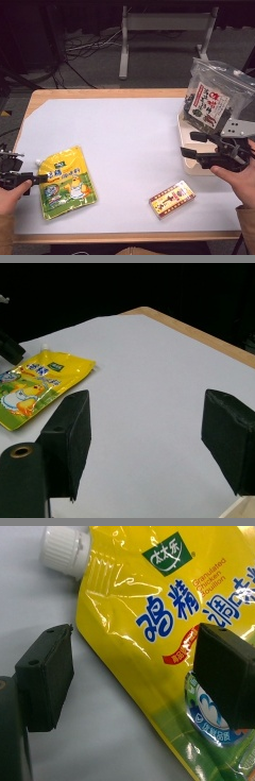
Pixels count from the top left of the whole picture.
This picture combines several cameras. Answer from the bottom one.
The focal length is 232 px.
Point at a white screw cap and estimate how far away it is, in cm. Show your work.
Position in the image: (65, 550)
Opposite edges: (42, 542), (88, 559)
Apparent size = sqrt((88 - 42)**2 + (559 - 542)**2) = 49 px
True size ~ 2.1 cm
Distance = focal length * true size / apparent size = 232 * 2.1 / 49 = 9.9 cm
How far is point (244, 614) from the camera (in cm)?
13.8
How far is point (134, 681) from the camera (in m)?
0.115
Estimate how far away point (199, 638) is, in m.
0.100
